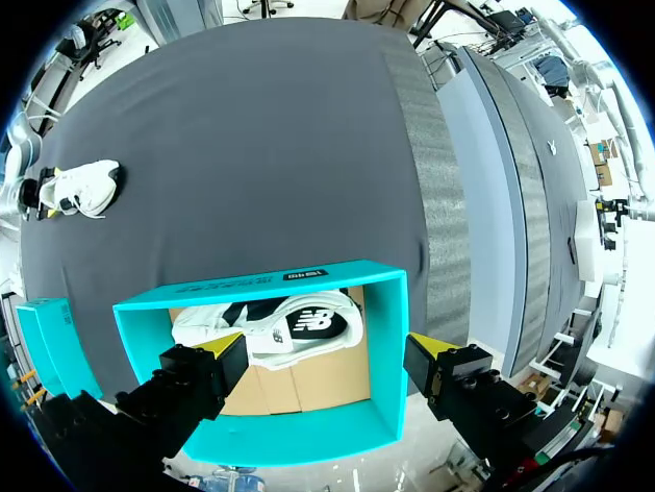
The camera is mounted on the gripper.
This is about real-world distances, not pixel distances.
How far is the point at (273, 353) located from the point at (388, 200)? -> 0.308 metres.
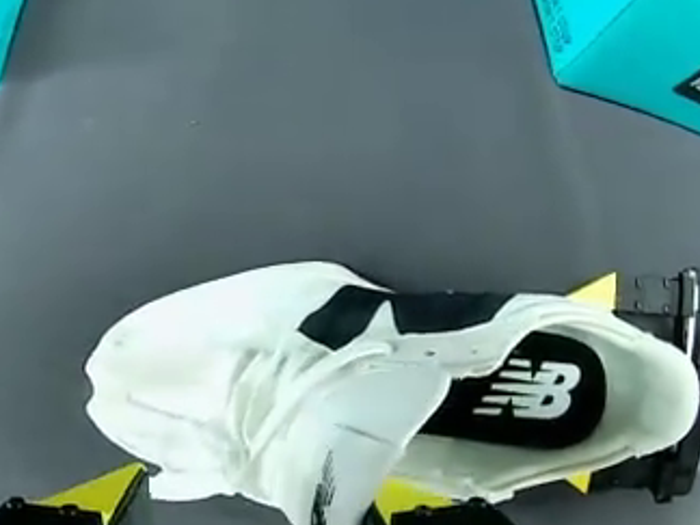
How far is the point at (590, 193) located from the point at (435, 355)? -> 0.190 metres.
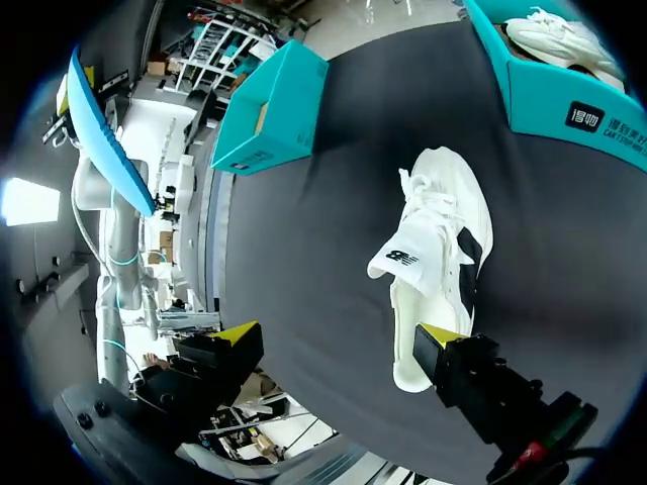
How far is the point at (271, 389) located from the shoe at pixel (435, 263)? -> 1.532 metres.
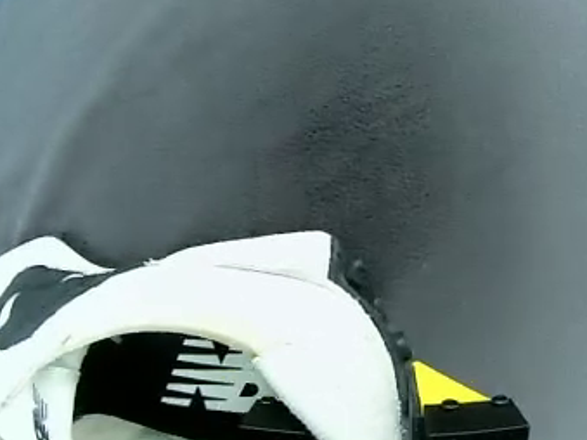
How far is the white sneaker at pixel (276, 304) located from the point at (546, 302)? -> 0.151 metres.
